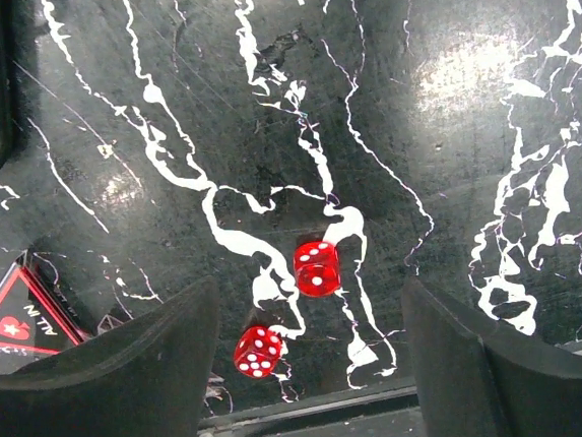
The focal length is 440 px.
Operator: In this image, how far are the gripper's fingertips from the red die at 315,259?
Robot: Right now, the red die at 315,259 is 3.5 cm from the gripper tips.
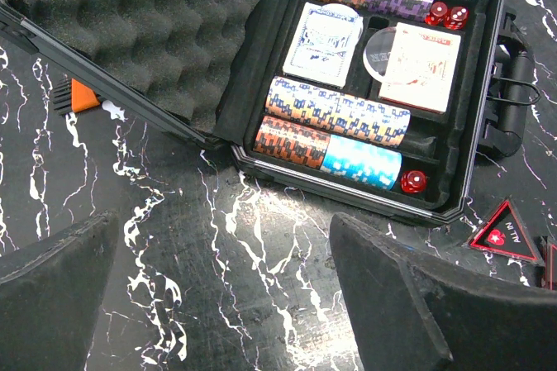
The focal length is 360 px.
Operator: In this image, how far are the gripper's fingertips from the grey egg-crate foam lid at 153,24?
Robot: Right now, the grey egg-crate foam lid at 153,24 is 20.7 cm from the gripper tips.
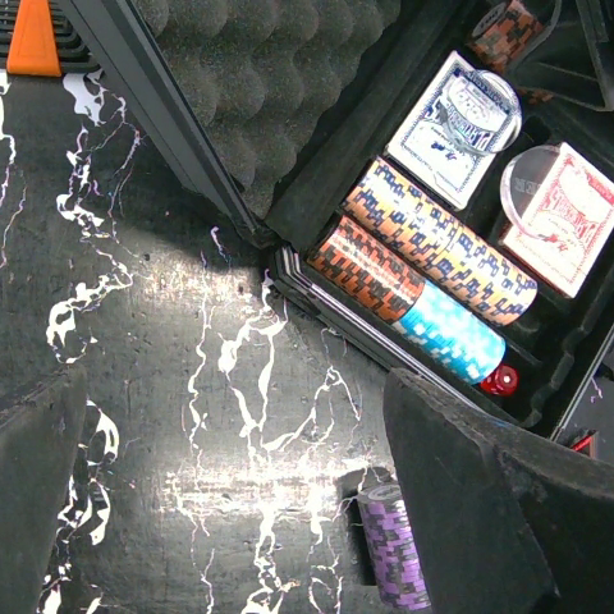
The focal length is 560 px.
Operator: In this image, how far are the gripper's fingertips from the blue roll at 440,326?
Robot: Right now, the blue roll at 440,326 is 22.8 cm from the gripper tips.
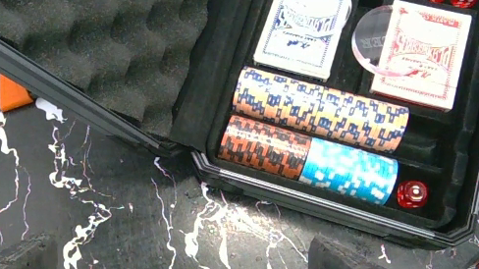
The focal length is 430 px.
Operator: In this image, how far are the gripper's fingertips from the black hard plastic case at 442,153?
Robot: Right now, the black hard plastic case at 442,153 is 29.3 cm from the gripper tips.
